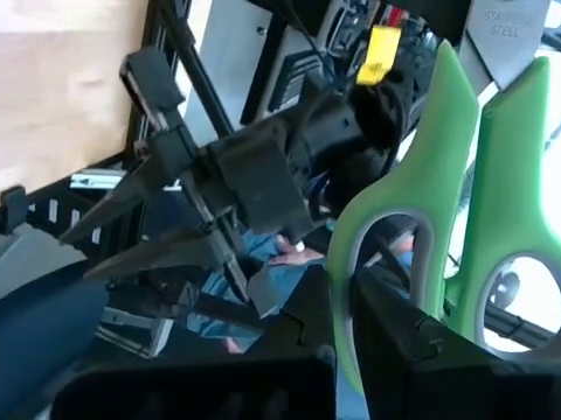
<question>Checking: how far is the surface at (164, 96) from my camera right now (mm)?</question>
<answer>219</answer>
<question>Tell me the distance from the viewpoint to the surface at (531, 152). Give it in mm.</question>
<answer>86</answer>
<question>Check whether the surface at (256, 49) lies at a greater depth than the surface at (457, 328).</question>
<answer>yes</answer>
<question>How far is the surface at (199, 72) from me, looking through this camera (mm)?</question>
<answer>530</answer>
